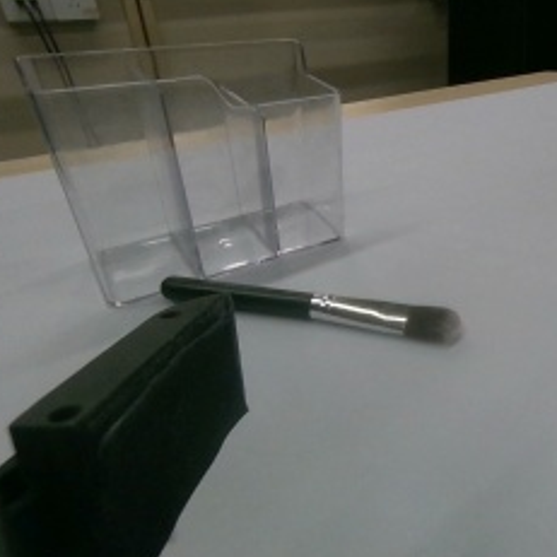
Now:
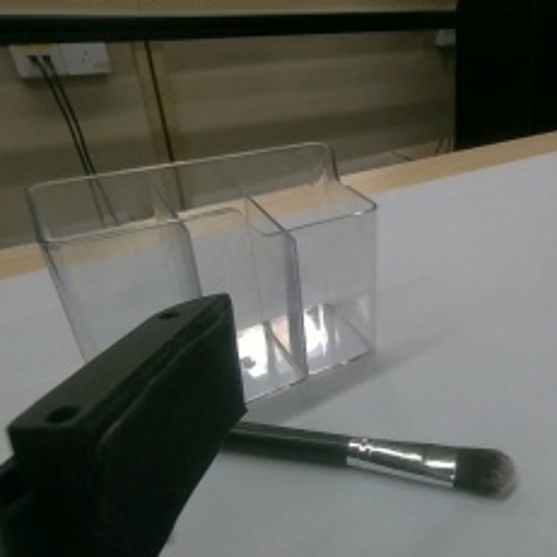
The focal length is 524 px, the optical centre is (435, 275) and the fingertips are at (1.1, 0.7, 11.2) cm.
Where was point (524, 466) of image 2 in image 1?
[470, 322]
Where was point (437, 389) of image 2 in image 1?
[398, 267]
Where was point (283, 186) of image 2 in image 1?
[255, 81]
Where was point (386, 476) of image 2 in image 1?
[344, 327]
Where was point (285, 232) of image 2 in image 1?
[255, 110]
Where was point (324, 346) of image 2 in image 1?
[295, 232]
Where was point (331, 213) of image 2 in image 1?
[297, 98]
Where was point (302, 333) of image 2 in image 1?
[274, 218]
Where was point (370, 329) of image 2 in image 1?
[338, 220]
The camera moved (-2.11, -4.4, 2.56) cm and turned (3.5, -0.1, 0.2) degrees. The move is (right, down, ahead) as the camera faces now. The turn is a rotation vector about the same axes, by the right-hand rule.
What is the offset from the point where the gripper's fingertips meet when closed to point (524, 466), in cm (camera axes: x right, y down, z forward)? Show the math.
In image 1: (470, 322)
Lens distortion: small
Without the rotation = (470, 322) rotated by (-3.5, 0.1, -0.2) degrees = (471, 354)
Parallax in y = 354 − 466 = -112 px
Pixels from centre = 354 − 275 = 79 px
Depth = (focal length × move down − pixels from centre × move ahead) ÷ parallax = (524 × (-4.4) − 79 × 2.56) ÷ (-112) = (-2305.6 − 202.24) ÷ (-112) = -2507.84 ÷ (-112) = 22.4 cm
Right of the camera = (x − centre x) × depth ÷ focal length = (524 − 435) × 22.4 ÷ 524 = 3.8 cm
Down from the camera = (y − centre y) × depth ÷ focal length = (466 − 275) × 22.4 ÷ 524 = 8.2 cm
Offset = (right, down, depth) − fingertips = (3.8, 8.2, 22.4) − (1.1, 0.7, 11.2) = (2.7, 7.5, 11.2) cm
Between the fingers? no
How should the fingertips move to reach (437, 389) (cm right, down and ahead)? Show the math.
In image 1: (398, 267)
Lens distortion: small
Without the rotation = (398, 267) rotated by (-3.5, 0.1, -0.2) degrees = (399, 299)
Parallax in y = 299 − 389 = -90 px
Pixels from centre = 299 − 275 = 24 px
Depth = (focal length × move down − pixels from centre × move ahead) ÷ parallax = (524 × (-4.4) − 24 × 2.56) ÷ (-90) = (-2305.6 − 61.44) ÷ (-90) = -2367.04 ÷ (-90) = 26.3 cm
Right of the camera = (x − centre x) × depth ÷ focal length = (437 − 435) × 26.3 ÷ 524 = 0.1 cm
Down from the camera = (y − centre y) × depth ÷ focal length = (389 − 275) × 26.3 ÷ 524 = 5.7 cm
Offset = (right, down, depth) − fingertips = (0.1, 5.7, 26.3) − (1.1, 0.7, 11.2) = (-1.0, 5.0, 15.1) cm
Between the fingers? no
